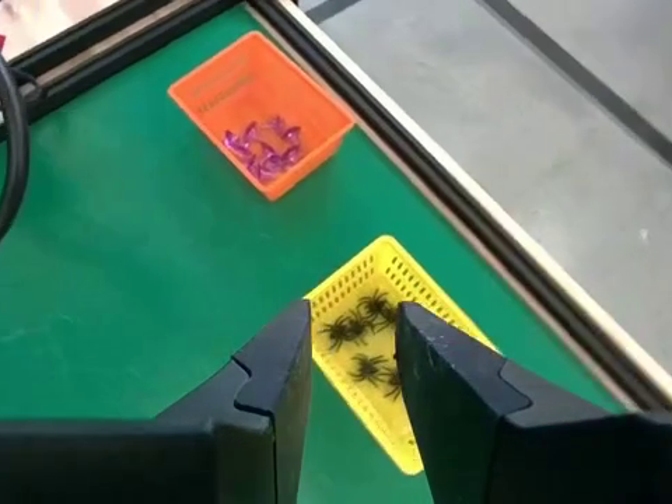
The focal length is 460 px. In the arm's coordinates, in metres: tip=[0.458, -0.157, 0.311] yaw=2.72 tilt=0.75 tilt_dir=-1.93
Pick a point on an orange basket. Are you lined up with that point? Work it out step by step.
Orange basket: pixel (247, 86)
Going straight down, the gripper lands at: (354, 404)
Gap right in the picture ≈ -0.109 m
Gap up in the picture ≈ 0.333 m
Picture right, in the arm's axes = (cos(yaw), sin(yaw)) = (cos(2.72), sin(2.72)) = (-0.912, 0.409)
Picture up, in the arm's axes = (-sin(yaw), cos(yaw)) = (-0.409, -0.912)
Move = gap right × picture right + gap up × picture up = -0.109 × (-0.912, 0.409) + 0.333 × (-0.409, -0.912) = (-0.037, -0.348) m
Goal = tip + move = (0.458, -0.157) + (-0.037, -0.348) = (0.421, -0.505) m
Length of the move = √((-0.037)² + (-0.348)²) = 0.350 m
Lined up (within 0.02 m)? 0.350 ≥ 0.02, so no
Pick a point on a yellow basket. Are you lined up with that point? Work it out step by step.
Yellow basket: pixel (384, 272)
Going straight down, the gripper lands at: (354, 404)
Gap right in the picture ≈ 0.031 m
Gap up in the picture ≈ 0.119 m
Picture right, in the arm's axes = (cos(yaw), sin(yaw)) = (cos(2.72), sin(2.72)) = (-0.912, 0.409)
Picture up, in the arm's axes = (-sin(yaw), cos(yaw)) = (-0.409, -0.912)
Move = gap right × picture right + gap up × picture up = 0.031 × (-0.912, 0.409) + 0.119 × (-0.409, -0.912) = (-0.077, -0.096) m
Goal = tip + move = (0.458, -0.157) + (-0.077, -0.096) = (0.381, -0.253) m
Length of the move = √((-0.077)² + (-0.096)²) = 0.123 m
Lined up (within 0.02 m)? 0.123 ≥ 0.02, so no
